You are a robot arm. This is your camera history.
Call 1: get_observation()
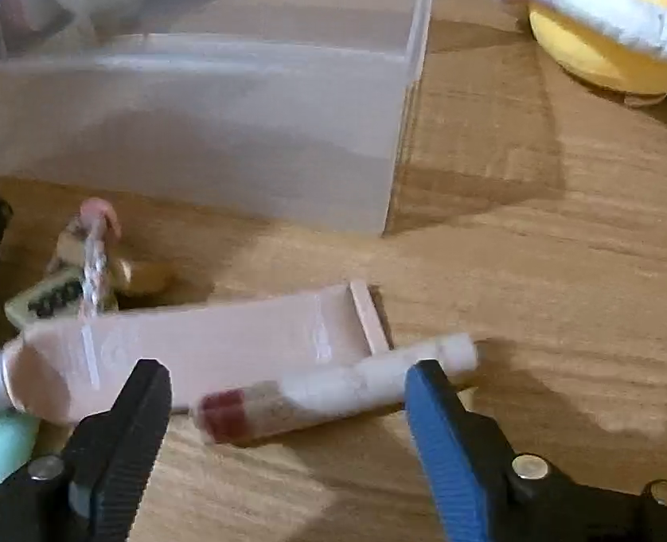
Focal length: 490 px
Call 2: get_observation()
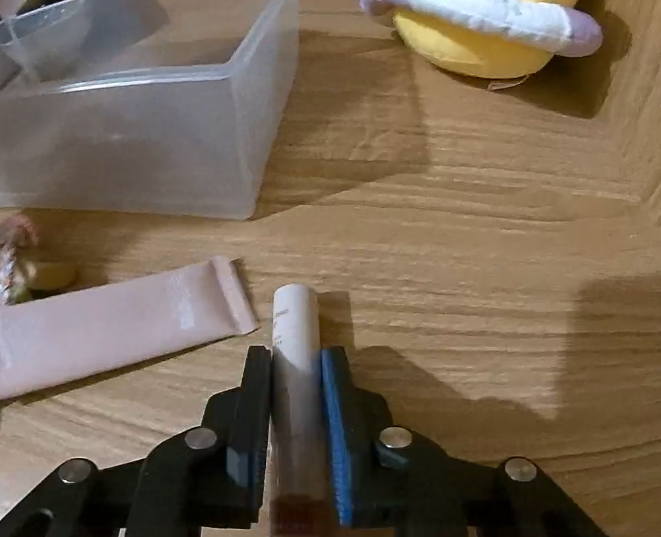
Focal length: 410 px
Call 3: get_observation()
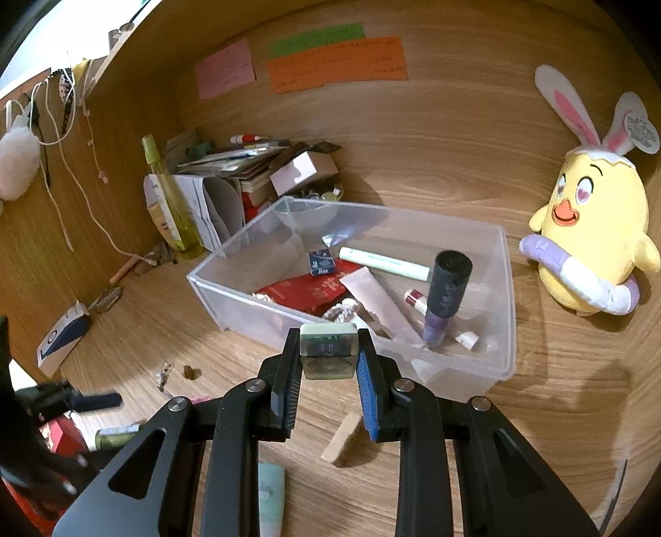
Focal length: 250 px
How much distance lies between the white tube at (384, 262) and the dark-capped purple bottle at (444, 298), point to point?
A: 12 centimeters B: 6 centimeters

A

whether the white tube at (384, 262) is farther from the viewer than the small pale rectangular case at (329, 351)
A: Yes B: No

A

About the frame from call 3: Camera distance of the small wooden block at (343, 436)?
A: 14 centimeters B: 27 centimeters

A

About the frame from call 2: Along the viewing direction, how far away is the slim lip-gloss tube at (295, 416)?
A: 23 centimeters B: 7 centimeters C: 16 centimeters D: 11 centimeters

D

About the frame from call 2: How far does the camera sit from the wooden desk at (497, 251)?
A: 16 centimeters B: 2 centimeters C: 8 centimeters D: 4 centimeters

A

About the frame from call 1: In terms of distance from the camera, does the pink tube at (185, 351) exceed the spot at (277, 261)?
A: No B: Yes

A

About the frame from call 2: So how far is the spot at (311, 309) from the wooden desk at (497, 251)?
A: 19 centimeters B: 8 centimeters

B

